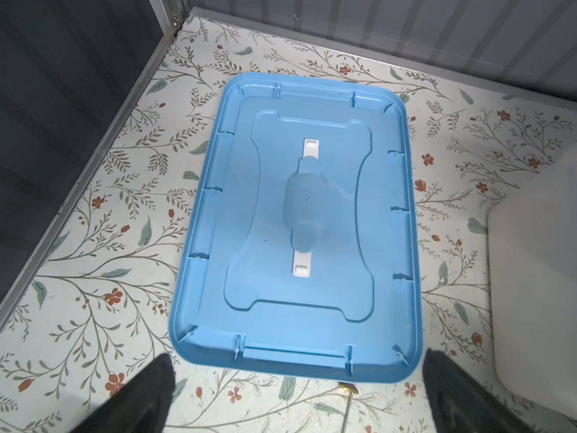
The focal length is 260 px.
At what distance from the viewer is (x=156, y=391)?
84mm

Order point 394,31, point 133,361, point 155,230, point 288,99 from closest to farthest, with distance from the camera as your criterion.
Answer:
1. point 133,361
2. point 155,230
3. point 288,99
4. point 394,31

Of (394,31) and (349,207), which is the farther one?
(394,31)

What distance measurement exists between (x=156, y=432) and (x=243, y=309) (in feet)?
0.588

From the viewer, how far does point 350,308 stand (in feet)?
0.857

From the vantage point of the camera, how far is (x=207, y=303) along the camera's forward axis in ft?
0.857

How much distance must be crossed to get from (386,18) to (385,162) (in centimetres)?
22.2

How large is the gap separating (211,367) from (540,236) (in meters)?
0.313

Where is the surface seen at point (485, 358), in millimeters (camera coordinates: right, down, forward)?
(200, 135, 249)

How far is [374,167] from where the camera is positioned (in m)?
0.320

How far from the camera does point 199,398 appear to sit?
237 mm

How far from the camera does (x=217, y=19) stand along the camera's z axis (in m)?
0.421

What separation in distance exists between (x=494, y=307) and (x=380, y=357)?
13.0cm

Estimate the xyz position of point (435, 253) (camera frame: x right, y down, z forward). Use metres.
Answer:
(0.170, 0.040, 0.287)

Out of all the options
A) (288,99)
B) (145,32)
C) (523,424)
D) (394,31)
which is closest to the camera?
(523,424)

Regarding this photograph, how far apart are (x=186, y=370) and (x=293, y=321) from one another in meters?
0.109

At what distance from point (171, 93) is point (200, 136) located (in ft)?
0.259

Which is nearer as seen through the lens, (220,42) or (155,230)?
(155,230)

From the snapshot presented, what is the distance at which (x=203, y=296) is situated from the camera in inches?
10.39

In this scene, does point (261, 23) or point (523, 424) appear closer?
point (523, 424)

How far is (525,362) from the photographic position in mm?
207

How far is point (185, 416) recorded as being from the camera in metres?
0.232

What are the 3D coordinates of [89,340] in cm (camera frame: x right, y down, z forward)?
(-19.2, 11.2, 25.3)
